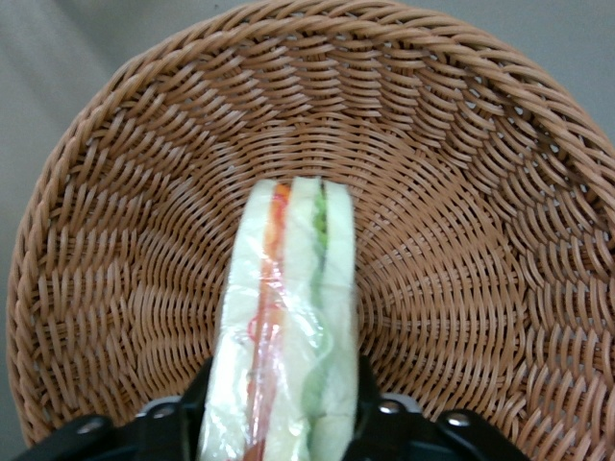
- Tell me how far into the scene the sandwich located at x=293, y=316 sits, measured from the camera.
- 13.5cm
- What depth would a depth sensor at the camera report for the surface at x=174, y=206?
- 21.7cm
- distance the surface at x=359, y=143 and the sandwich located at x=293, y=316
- 10.7cm
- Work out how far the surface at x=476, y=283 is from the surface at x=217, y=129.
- 16.0cm
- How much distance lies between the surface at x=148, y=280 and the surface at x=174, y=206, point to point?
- 4.7cm
